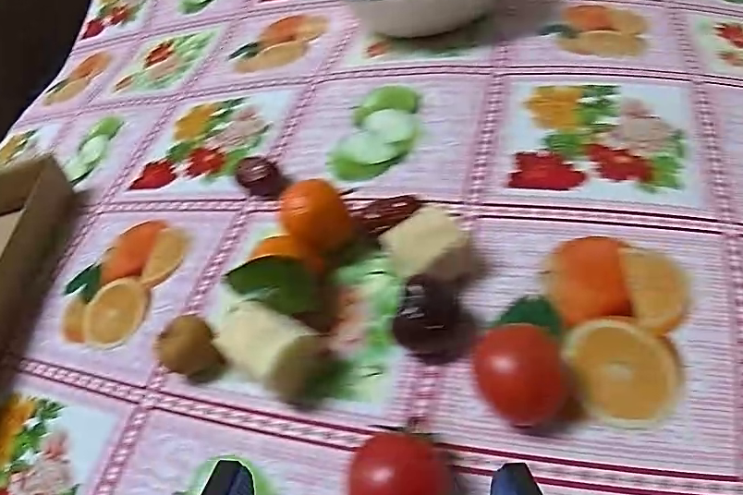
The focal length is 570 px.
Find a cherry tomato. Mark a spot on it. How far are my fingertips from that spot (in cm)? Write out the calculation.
Where the fingertips would meet: pixel (373, 485), depth ≈ 12.9 cm
Cherry tomato: pixel (396, 474), depth ≈ 17.2 cm
Ahead = object depth - fingertip depth = 17.2 - 12.9 = 4.3 cm
Right of the fingertips ≈ 0.8 cm
Down from the fingertips ≈ 0.8 cm
Distance = sqrt(ahead^2 + right^2 + down^2) = sqrt(4.3^2 + 0.8^2 + 0.8^2) = 4.4 cm
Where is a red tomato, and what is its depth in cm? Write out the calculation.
Location: (519, 374)
Opposite edges: (505, 325), (535, 425)
Apparent size = sqrt((535 - 505)^2 + (425 - 325)^2) = 104 px
Actual size ≈ 3.6 cm
Distance = focal length * actual size / apparent size = 570 * 3.6 / 104 = 19.7 cm
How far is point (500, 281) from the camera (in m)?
0.237
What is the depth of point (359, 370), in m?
0.229
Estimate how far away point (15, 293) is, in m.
0.304
